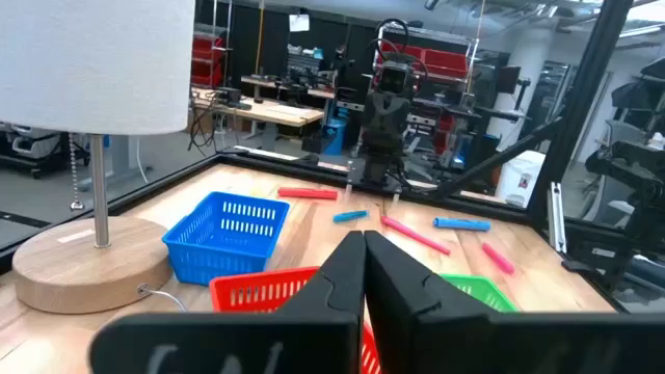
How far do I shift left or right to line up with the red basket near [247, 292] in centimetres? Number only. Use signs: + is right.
-9.2
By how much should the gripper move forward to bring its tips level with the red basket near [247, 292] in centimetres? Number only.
16.3
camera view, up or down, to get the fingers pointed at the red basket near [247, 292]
down
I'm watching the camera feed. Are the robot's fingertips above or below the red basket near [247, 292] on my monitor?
above
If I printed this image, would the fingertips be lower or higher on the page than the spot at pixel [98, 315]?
higher
